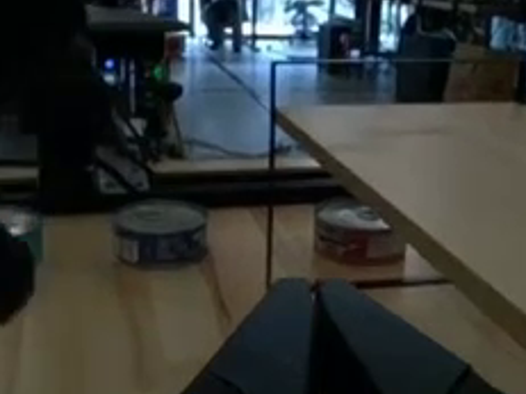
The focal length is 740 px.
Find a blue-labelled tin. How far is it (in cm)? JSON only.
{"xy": [158, 224], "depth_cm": 62.9}
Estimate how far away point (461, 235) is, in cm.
29.9
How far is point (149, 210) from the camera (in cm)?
65.9
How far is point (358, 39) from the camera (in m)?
4.062
